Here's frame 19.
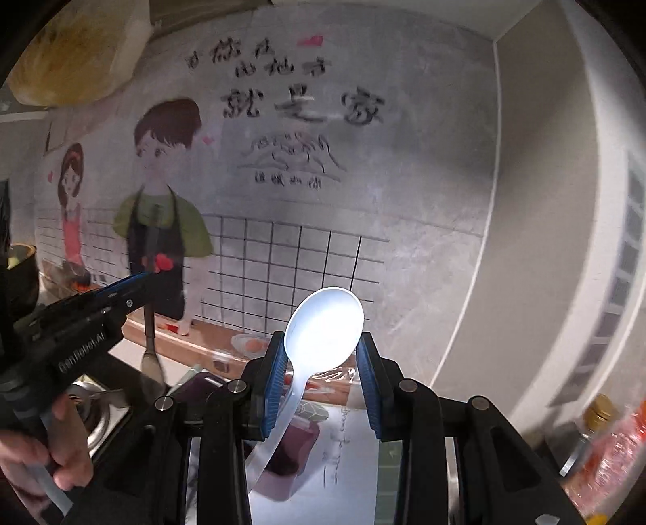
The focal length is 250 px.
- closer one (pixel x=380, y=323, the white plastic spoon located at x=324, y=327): The white plastic spoon located at x=324, y=327.
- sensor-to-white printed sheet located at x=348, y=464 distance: 30 centimeters.
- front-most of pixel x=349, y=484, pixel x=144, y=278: Pixel x=144, y=278.
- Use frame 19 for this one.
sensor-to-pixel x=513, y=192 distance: 23 centimeters.
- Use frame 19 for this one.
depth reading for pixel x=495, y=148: 26 centimeters.
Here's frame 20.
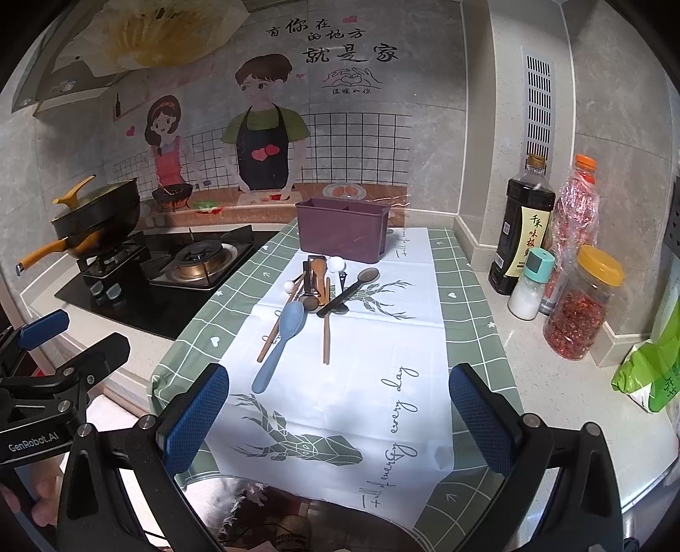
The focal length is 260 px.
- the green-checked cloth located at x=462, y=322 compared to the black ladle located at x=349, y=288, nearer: The green-checked cloth.
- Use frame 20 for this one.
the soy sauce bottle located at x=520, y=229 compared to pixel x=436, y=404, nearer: Pixel x=436, y=404.
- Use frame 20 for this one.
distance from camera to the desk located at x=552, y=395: 24 centimeters.
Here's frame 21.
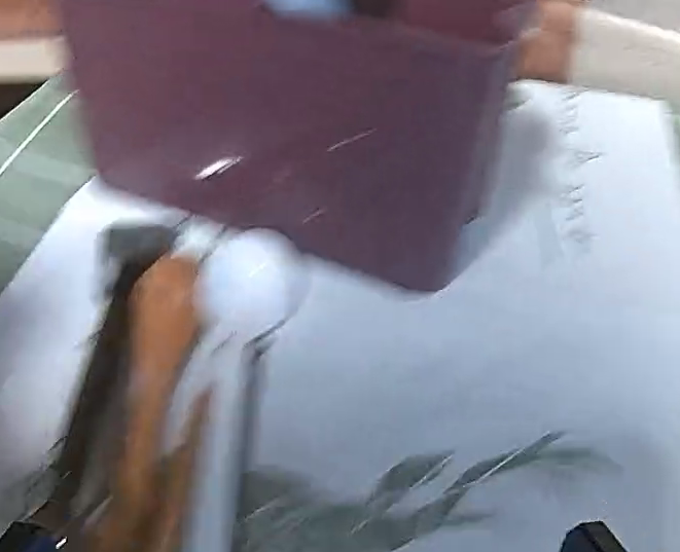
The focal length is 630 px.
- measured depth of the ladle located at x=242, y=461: 19 centimeters.
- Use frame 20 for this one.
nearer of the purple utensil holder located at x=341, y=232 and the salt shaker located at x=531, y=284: The salt shaker.
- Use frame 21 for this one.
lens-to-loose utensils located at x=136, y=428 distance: 20 centimeters.
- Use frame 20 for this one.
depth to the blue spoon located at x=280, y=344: 35 centimeters.
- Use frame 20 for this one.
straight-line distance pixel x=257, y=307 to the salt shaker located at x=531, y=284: 45 centimeters.
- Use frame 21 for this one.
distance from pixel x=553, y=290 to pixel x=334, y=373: 10 centimeters.
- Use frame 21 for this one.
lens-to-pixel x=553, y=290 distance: 26 centimeters.
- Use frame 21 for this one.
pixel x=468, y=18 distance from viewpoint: 24 centimeters.
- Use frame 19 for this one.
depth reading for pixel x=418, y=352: 38 centimeters.
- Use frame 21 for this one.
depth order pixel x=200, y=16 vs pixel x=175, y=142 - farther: Pixel x=175, y=142.
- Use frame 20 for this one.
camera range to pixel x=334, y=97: 53 centimeters.
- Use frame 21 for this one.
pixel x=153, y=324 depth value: 23 centimeters.
